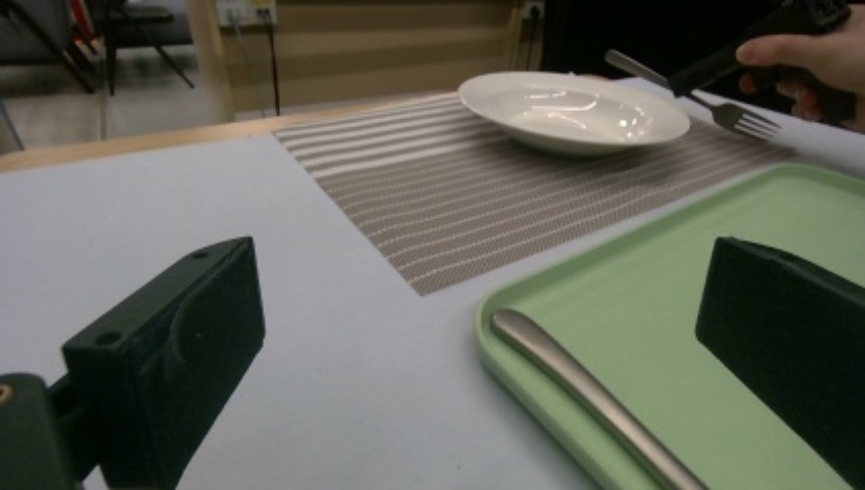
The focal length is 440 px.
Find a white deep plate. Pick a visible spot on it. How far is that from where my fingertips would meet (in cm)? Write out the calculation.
Where the fingertips would meet: at (469, 274), depth ≈ 11.4 cm
White deep plate: at (580, 117), depth ≈ 46.8 cm
Ahead = object depth - fingertip depth = 46.8 - 11.4 = 35.4 cm
Right of the fingertips ≈ 14.7 cm
Down from the fingertips ≈ -14.3 cm
Total distance = √(ahead² + right² + down²) = √(35.4² + 14.7² + (-14.3)²) = 40.9 cm
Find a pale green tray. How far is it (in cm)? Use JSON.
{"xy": [615, 301], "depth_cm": 23.3}
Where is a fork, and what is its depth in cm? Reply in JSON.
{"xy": [733, 117], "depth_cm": 45.9}
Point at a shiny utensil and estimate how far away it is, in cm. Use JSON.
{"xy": [521, 331], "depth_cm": 20.1}
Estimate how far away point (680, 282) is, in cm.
24.9
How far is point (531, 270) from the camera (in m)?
0.257
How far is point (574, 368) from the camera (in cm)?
18.6
